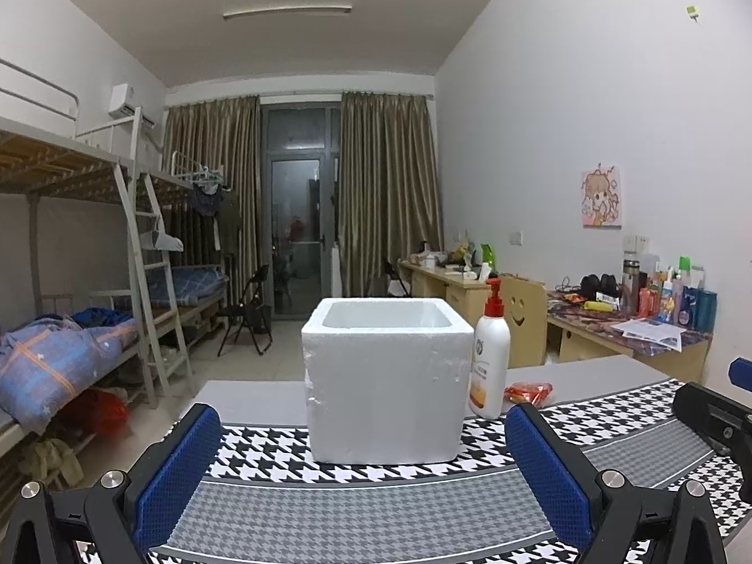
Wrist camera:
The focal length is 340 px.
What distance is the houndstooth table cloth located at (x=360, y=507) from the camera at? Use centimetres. I'd say 29.2 centimetres.
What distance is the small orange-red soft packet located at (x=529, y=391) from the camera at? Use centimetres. I'd say 47.7 centimetres.
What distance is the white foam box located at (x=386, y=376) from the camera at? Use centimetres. I'd say 33.6 centimetres.
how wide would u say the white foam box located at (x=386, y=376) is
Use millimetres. Around 168 millimetres, I'd say.
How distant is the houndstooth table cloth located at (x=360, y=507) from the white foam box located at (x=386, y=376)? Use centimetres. roughly 13.5 centimetres
